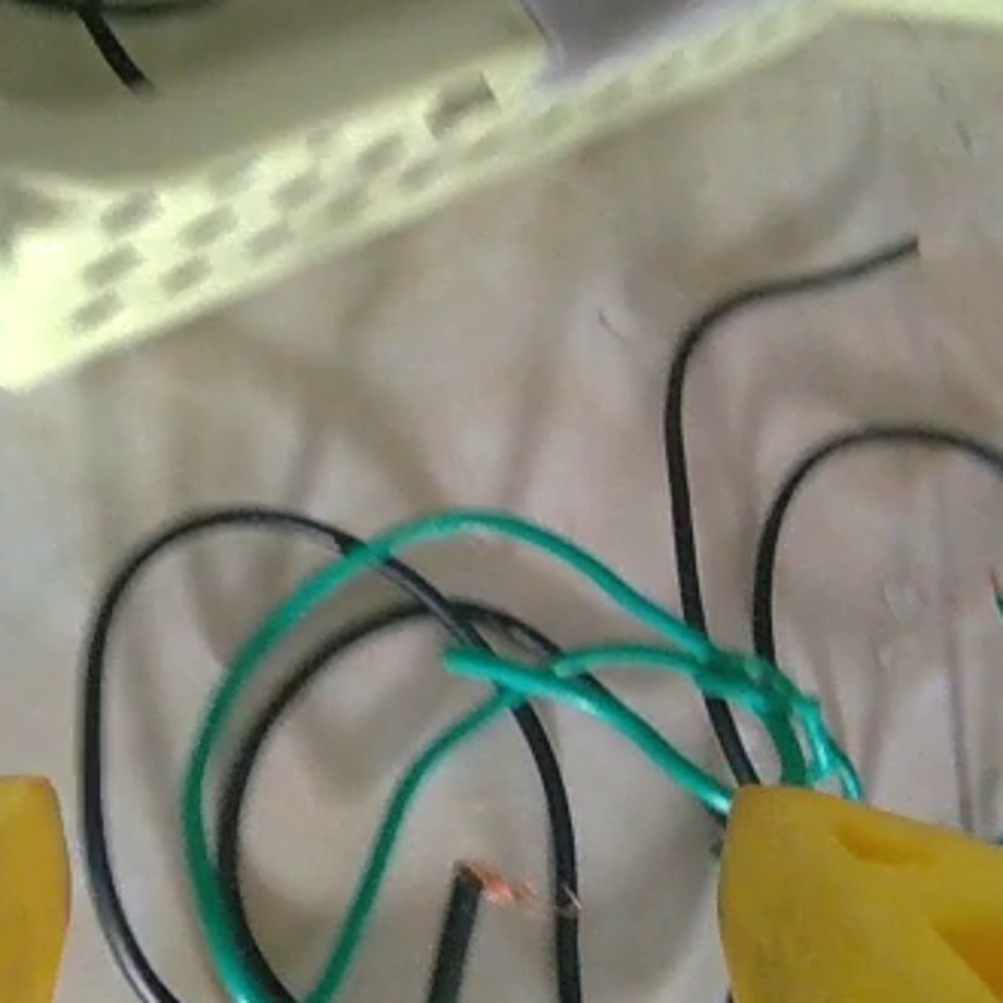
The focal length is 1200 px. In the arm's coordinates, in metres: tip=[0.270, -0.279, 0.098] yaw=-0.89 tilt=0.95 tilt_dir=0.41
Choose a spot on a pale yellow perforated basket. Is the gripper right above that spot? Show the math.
Pale yellow perforated basket: pixel (375, 77)
Spot straight below the gripper: (190, 896)
Gap right in the picture ≈ -0.003 m
Gap up in the picture ≈ 0.074 m
Picture right, in the arm's axes = (cos(yaw), sin(yaw)) = (cos(-0.89), sin(-0.89)) = (0.629, -0.777)
Picture up, in the arm's axes = (-sin(yaw), cos(yaw)) = (0.777, 0.629)
Move = gap right × picture right + gap up × picture up = -0.003 × (0.629, -0.777) + 0.074 × (0.777, 0.629) = (0.056, 0.049) m
Target = tip + move = (0.270, -0.279) + (0.056, 0.049) = (0.326, -0.230) m
Length of the move = √(0.056² + 0.049²) = 0.074 m
Lined up (within 0.02 m)? 0.074 ≥ 0.02, so no
